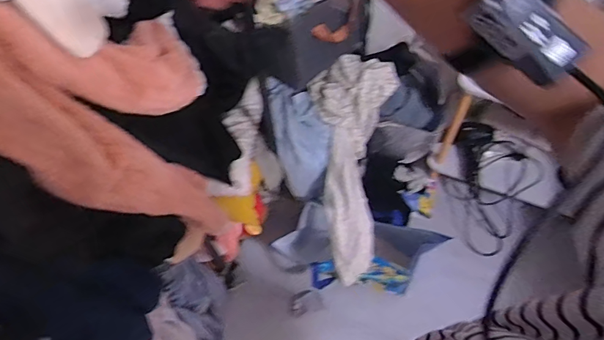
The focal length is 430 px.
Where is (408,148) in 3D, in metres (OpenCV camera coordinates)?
(0.391, -0.080, 1.564)

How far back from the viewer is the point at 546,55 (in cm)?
24.5

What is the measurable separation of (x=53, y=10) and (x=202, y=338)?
98.8cm

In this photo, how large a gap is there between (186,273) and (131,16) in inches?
27.88

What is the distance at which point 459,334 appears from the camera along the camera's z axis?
0.356m

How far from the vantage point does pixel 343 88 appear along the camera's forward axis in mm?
1269

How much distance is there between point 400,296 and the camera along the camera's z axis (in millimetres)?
1342

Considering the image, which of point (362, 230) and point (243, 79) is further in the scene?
point (362, 230)

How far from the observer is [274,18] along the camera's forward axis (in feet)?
3.155

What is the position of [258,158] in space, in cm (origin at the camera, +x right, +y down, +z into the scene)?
(-13.3, -3.5, 131.1)

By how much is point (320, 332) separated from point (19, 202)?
1040 millimetres

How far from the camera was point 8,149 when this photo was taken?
0.544 meters

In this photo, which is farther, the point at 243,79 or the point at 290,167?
the point at 290,167

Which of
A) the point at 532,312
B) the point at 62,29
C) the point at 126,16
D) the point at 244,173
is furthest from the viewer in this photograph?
the point at 244,173

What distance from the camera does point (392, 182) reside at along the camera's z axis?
5.016ft

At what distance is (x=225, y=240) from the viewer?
127.5 centimetres

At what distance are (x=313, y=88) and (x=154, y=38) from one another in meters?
0.666

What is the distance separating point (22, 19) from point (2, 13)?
24 millimetres

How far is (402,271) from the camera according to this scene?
3.884 ft

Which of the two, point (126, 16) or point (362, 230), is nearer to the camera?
point (126, 16)

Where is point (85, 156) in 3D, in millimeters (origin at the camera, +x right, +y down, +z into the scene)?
(-306, -19, 604)

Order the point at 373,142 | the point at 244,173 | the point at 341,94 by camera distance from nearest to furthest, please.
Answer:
the point at 244,173, the point at 341,94, the point at 373,142

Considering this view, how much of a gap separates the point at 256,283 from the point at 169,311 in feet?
1.115
